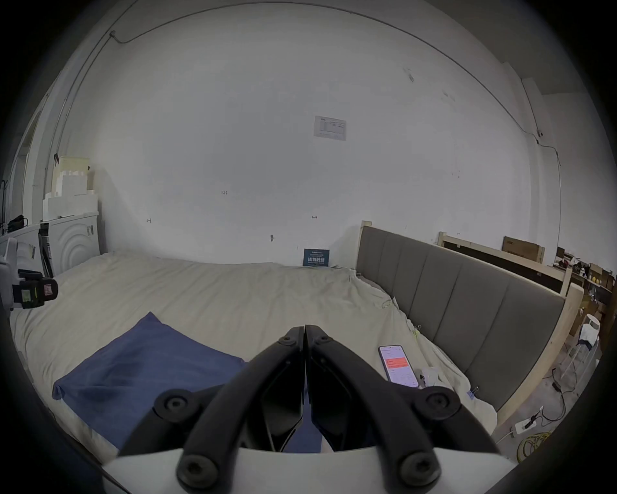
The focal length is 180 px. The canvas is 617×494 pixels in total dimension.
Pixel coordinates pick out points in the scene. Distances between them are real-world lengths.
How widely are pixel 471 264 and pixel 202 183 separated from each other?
1415 millimetres

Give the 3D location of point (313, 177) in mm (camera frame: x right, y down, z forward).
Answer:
(35, -458, 1155)

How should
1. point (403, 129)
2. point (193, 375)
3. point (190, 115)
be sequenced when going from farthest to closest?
point (403, 129) > point (190, 115) > point (193, 375)

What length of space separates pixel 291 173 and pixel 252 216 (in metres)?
0.381

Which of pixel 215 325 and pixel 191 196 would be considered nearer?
pixel 215 325

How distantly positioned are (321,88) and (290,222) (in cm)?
103.0

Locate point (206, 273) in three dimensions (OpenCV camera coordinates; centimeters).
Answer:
(-56.4, 14.5, 91.4)

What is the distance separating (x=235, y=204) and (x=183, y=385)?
1.050 metres

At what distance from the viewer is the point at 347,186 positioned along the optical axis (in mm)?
1197

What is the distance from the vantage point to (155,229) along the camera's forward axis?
105.5cm

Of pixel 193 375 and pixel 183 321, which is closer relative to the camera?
pixel 193 375

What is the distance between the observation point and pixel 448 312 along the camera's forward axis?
41.3cm

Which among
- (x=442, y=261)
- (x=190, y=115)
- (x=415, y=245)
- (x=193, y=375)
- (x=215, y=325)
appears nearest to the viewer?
(x=193, y=375)

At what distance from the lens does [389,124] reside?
1131 millimetres

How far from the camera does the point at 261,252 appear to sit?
3.969ft

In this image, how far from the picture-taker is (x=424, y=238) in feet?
4.491

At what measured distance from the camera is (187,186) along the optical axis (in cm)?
103.9

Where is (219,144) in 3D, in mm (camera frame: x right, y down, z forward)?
(-595, -683, 1014)

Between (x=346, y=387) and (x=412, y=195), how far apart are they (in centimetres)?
153.5

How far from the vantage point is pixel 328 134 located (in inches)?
43.34

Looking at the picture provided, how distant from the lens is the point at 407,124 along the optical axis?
114.3 centimetres

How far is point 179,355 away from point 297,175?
1121 mm

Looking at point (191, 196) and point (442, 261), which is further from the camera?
point (191, 196)
